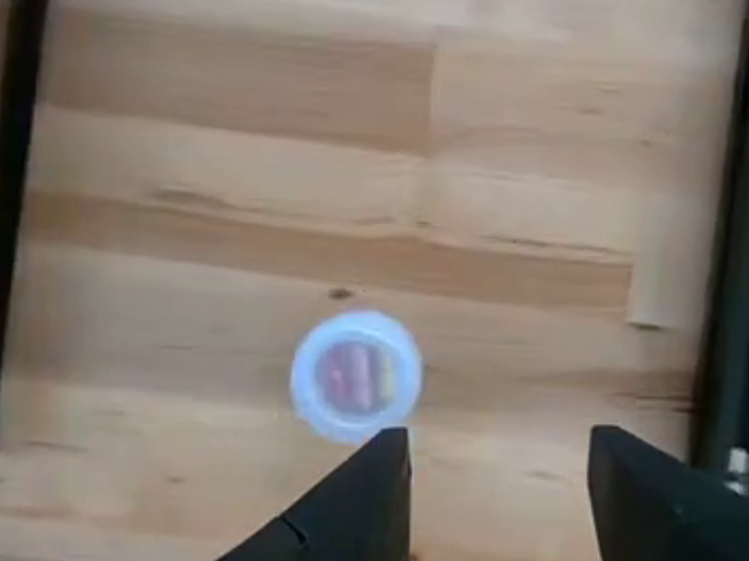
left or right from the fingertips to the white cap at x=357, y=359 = left
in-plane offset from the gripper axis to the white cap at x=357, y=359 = left 0.039 metres and down 0.031 metres
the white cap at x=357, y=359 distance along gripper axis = 0.113 metres
